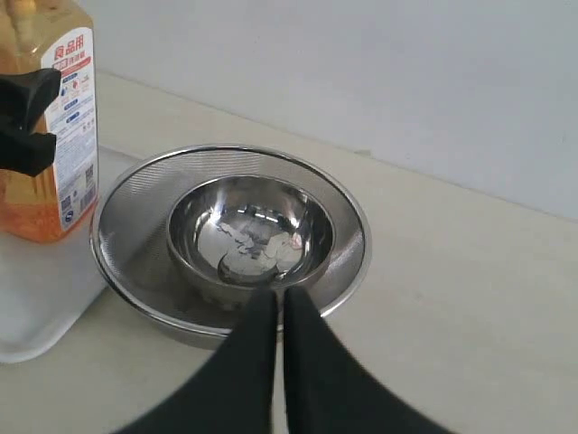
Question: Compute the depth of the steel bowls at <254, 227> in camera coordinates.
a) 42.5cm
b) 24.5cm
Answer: a

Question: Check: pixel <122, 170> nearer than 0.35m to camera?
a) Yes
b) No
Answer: b

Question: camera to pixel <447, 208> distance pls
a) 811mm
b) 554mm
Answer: b

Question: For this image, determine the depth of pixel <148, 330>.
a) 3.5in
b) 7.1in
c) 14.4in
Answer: c

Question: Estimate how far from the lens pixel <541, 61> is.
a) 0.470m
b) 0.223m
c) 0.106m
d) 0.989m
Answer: a

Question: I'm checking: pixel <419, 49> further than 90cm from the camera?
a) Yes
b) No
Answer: b

